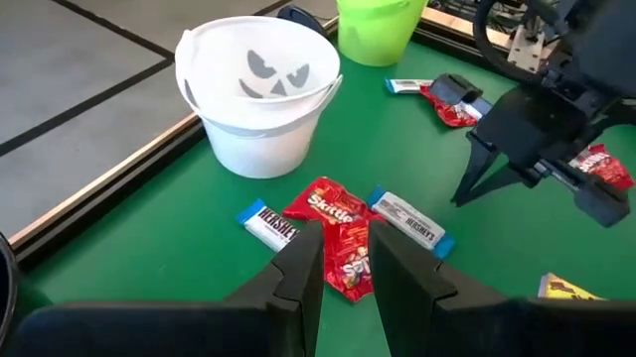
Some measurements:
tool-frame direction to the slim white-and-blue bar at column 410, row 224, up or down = Down
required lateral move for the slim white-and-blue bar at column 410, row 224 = Right
